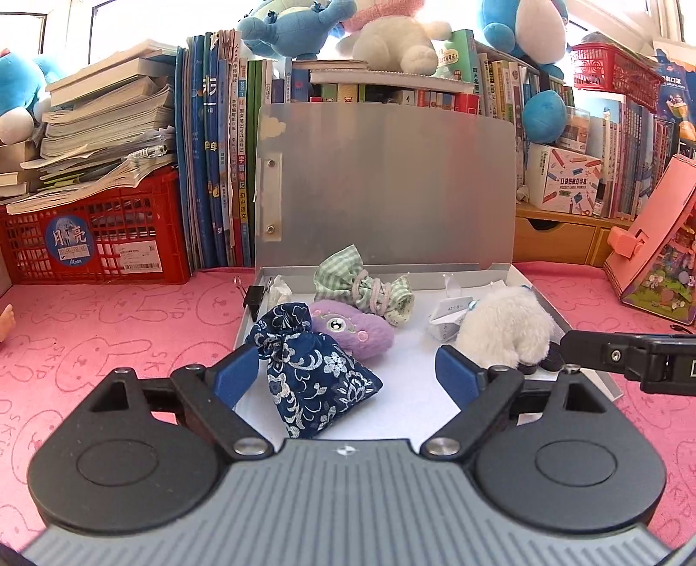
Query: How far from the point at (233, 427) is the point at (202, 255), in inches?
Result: About 13.9 inches
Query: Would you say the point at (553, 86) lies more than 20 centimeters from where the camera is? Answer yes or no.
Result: Yes
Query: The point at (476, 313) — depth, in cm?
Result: About 25.5 centimeters
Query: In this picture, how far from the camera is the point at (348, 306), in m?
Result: About 0.281 meters
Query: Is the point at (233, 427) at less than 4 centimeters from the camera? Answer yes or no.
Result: No
